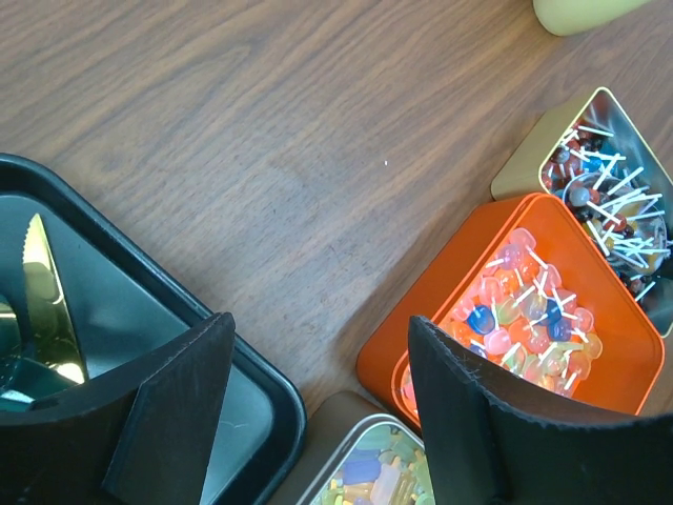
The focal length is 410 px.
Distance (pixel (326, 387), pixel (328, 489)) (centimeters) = 7
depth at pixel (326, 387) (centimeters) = 28
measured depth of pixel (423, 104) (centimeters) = 32
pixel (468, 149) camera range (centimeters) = 33
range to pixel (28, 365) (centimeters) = 19
